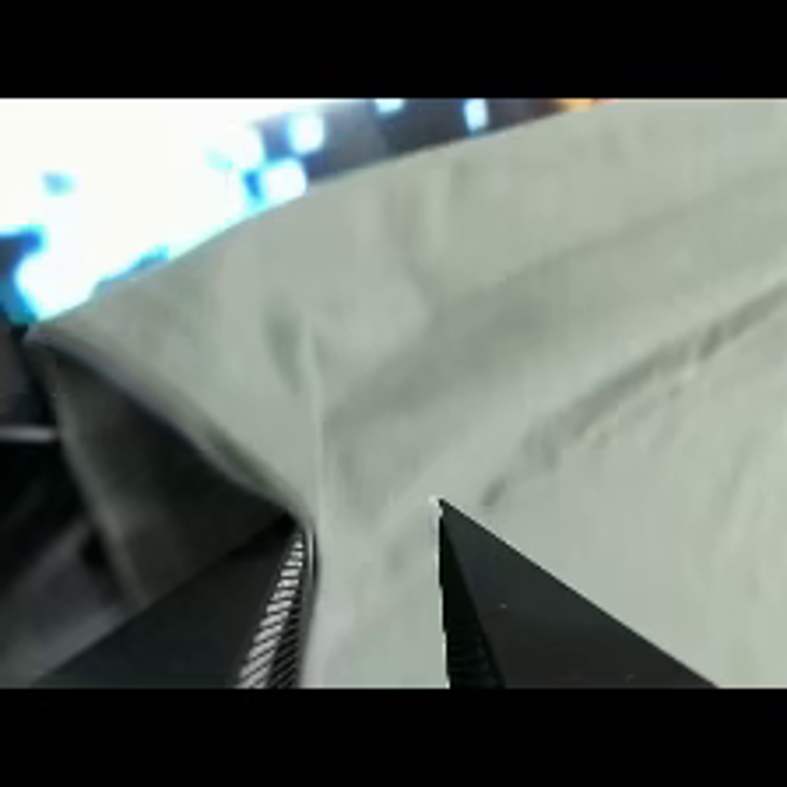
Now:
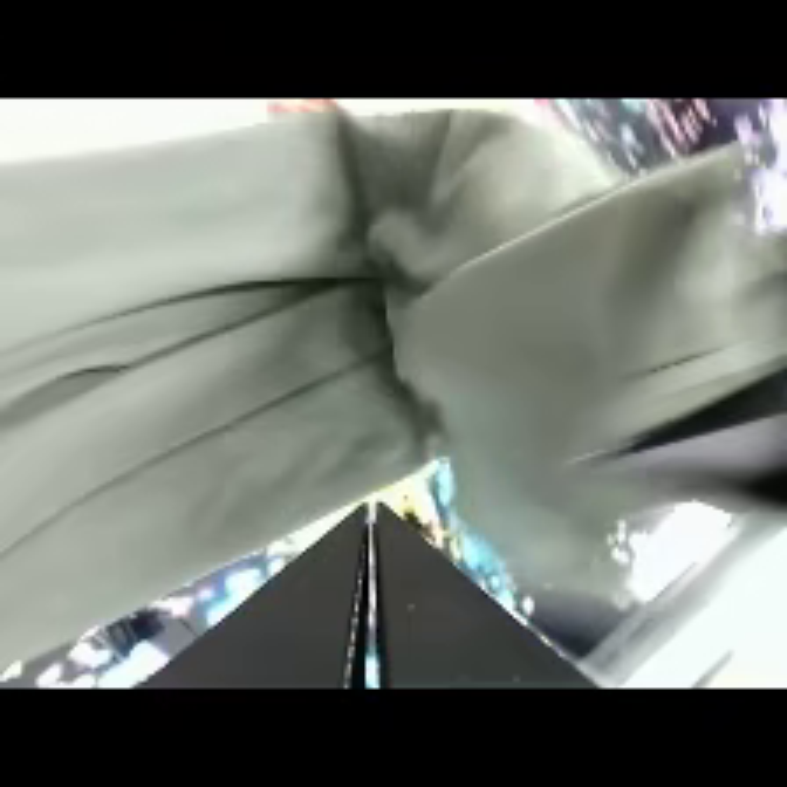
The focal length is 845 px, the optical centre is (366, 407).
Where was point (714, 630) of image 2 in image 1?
out of view
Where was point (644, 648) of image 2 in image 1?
out of view
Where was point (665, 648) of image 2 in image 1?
out of view
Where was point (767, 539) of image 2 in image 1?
out of view
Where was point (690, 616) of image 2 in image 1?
out of view
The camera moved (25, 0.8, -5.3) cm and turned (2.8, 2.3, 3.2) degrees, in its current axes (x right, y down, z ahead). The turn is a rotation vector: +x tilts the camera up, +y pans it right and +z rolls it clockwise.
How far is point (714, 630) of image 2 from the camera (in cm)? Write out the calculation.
Same point in image 1: out of view, so can't triangulate
Depth by eye ≈ 65.5 cm
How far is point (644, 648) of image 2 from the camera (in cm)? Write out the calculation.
Same point in image 1: out of view, so can't triangulate
Depth by eye ≈ 62.5 cm
